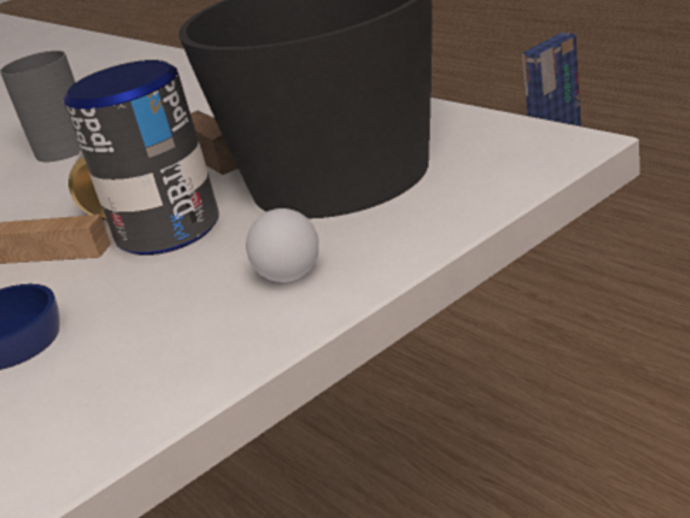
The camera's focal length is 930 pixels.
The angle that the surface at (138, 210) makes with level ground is 90°.
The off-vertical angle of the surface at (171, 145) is 0°.
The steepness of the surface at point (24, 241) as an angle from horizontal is 90°.
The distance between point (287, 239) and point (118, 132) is 5.2 in.
